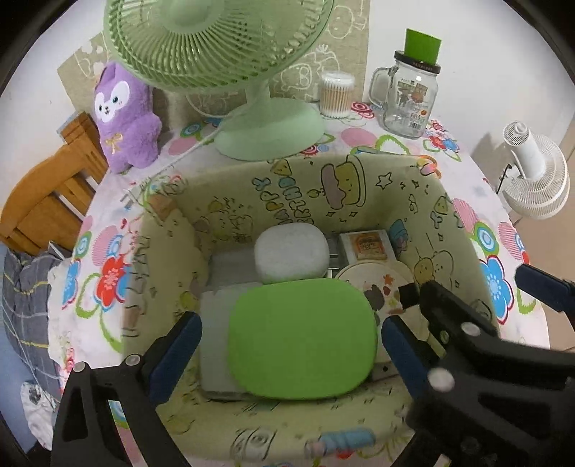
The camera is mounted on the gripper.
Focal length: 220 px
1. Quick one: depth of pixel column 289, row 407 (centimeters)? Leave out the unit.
10.3
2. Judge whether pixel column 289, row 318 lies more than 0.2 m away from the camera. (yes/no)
no
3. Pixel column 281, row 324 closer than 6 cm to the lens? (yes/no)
no
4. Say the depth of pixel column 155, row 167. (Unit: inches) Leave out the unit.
11.7
